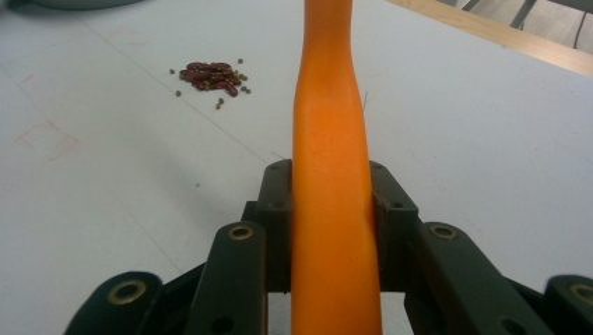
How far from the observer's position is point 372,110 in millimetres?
266

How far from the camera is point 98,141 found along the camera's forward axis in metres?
0.239

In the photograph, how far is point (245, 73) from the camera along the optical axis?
0.297 meters

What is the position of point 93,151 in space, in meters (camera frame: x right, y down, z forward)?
(-0.156, -0.012, 0.232)

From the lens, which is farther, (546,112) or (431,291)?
(546,112)

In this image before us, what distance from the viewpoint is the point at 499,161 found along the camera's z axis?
23.4 centimetres

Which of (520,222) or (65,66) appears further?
(65,66)

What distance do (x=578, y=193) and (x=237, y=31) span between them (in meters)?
0.344

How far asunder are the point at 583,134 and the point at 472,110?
8.9 cm

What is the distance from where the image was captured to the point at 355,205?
0.082 m

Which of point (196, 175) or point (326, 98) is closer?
point (326, 98)

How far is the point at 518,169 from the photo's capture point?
0.753ft

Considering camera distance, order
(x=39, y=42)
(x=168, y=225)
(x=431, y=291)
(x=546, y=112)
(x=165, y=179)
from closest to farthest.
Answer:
(x=431, y=291) → (x=168, y=225) → (x=165, y=179) → (x=546, y=112) → (x=39, y=42)

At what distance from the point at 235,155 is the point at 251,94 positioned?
0.073 m

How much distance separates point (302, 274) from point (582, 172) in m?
0.267

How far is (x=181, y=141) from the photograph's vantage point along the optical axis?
24.2 cm

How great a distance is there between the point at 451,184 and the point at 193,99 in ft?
0.732

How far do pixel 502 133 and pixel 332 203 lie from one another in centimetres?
23.9

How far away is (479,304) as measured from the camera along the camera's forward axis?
4.9cm

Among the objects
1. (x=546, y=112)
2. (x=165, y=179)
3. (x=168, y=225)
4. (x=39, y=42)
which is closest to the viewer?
(x=168, y=225)

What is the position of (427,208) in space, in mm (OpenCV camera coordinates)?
(90, 29, 208)

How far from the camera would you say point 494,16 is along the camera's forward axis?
1.716m

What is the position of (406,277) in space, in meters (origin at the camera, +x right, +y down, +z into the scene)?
(0.028, 0.028, 0.078)
